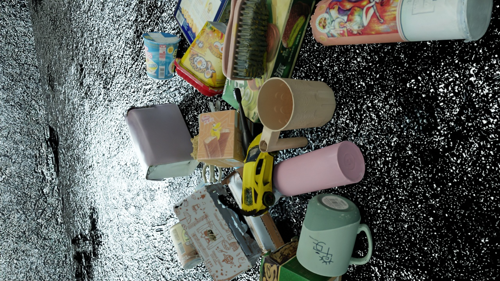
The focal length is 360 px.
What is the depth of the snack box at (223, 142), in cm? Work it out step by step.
Edges: (221, 110), (221, 167)
True size ≈ 11.4 cm
Size in the image = 167 − 110 = 57 px
Distance = focal length × true size ÷ size in the image = 360 × 11.4 ÷ 57 = 72.0 cm
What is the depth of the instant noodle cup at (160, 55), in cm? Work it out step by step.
Edges: (160, 32), (160, 79)
True size ≈ 13.0 cm
Size in the image = 79 − 32 = 47 px
Distance = focal length × true size ÷ size in the image = 360 × 13.0 ÷ 47 = 99.6 cm
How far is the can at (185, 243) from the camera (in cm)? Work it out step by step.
Edges: (171, 226), (194, 267)
True size ≈ 12.6 cm
Size in the image = √((194 − 171)² + (267 − 226)²) = 47 px
Distance = focal length × true size ÷ size in the image = 360 × 12.6 ÷ 47 = 96.5 cm
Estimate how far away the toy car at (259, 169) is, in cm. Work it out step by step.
Edges: (260, 133), (257, 215)
True size ≈ 14.5 cm
Size in the image = √((260 − 257)² + (215 − 133)²) = 82 px
Distance = focal length × true size ÷ size in the image = 360 × 14.5 ÷ 82 = 63.7 cm
